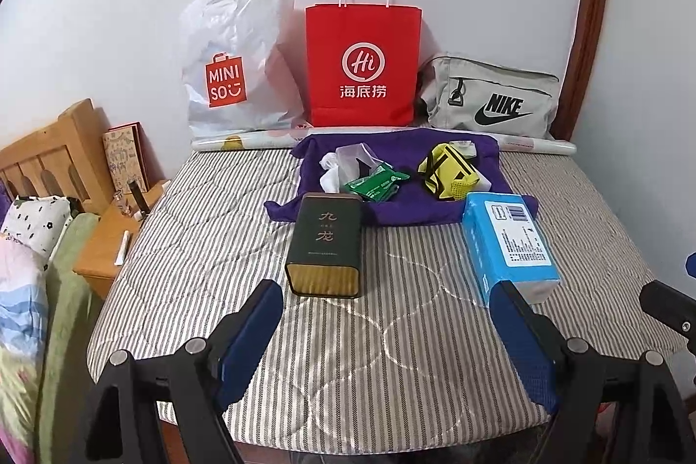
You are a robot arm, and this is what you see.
Comparing how far the green packet at 377,184 and the striped mattress at 421,333 are from the camera, the farther is the green packet.
The breadth of the dark tea tin at 326,245 is about 80 millimetres.
Of the grey Nike bag at 494,99 and the yellow pouch at 448,172, the camera is farther from the grey Nike bag.
In this image, the depth of the white Miniso bag at 235,69 is roughly 472 millimetres.
